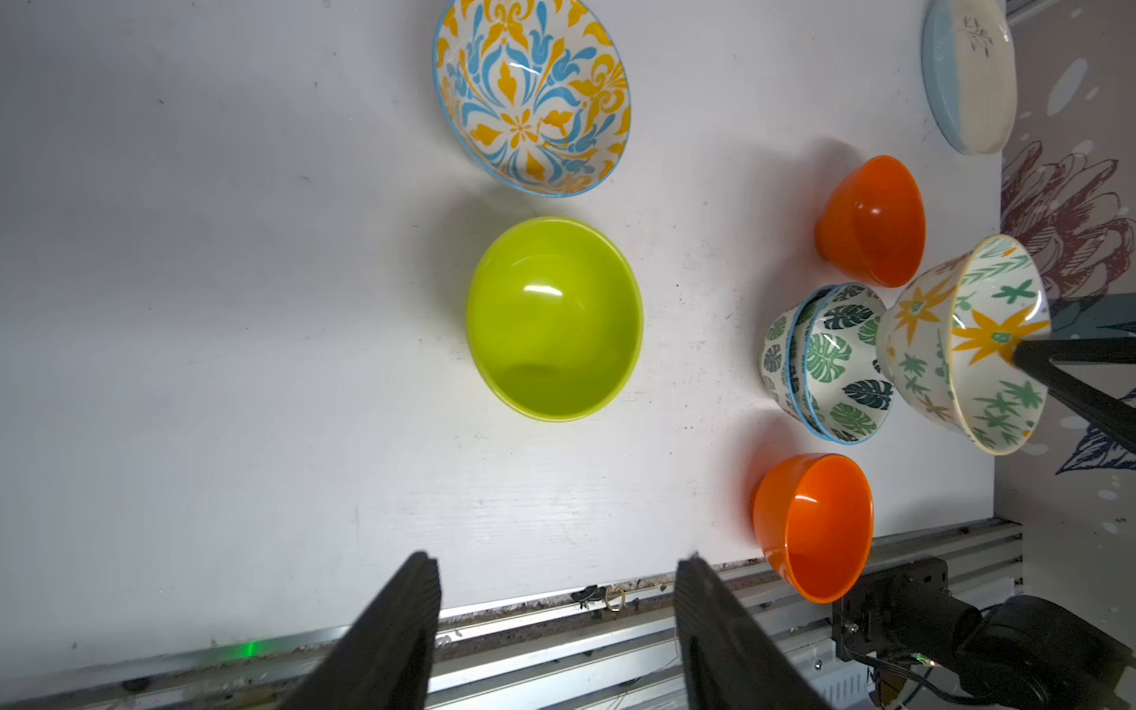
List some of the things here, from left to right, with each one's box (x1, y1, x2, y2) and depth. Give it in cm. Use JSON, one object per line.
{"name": "blue yellow patterned bowl", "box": [434, 0, 631, 197], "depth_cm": 27.7}
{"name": "lime green bowl", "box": [466, 217, 643, 421], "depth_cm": 27.6}
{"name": "orange bowl", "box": [752, 454, 874, 604], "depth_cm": 36.3}
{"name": "green leaf patterned bowl", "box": [759, 286, 834, 440], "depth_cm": 32.1}
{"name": "green leaf patterned bowl", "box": [788, 285, 840, 441], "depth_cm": 31.1}
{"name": "green leaf patterned bowl", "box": [793, 283, 893, 444], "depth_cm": 35.7}
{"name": "orange bowl", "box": [815, 156, 926, 288], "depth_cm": 39.6}
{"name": "white and blue plate", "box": [922, 0, 1017, 154], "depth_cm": 50.4}

